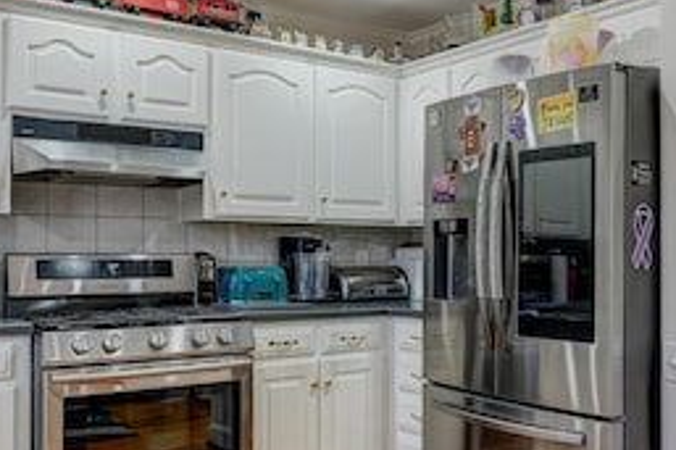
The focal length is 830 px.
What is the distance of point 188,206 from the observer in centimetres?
389

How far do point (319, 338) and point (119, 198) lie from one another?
43.5 inches

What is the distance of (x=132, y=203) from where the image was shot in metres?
3.86

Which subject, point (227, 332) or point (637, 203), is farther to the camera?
point (227, 332)

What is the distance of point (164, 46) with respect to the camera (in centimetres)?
361

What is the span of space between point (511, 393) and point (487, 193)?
0.70 m

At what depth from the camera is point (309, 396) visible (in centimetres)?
360

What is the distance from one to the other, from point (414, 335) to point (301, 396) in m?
0.57

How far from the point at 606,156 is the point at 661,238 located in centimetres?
32

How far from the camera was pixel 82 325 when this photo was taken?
118 inches

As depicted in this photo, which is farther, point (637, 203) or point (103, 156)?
point (103, 156)

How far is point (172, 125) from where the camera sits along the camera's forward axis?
3617mm

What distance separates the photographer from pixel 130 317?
123 inches

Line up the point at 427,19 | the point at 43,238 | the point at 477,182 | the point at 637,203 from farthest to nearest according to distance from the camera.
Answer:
the point at 427,19 → the point at 43,238 → the point at 477,182 → the point at 637,203

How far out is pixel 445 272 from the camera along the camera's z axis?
3203 millimetres

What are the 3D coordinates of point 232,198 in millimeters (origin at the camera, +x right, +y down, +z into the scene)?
(-463, -115, 3768)

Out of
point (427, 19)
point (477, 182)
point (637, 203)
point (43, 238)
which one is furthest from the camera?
point (427, 19)

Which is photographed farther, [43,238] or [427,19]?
[427,19]

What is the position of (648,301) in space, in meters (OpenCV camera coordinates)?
(0.98, 0.24, 2.57)

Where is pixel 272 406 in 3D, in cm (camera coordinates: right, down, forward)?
(-27, 76, 350)

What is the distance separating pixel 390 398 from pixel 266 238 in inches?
40.5

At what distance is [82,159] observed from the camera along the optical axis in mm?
3308

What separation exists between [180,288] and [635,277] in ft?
6.86
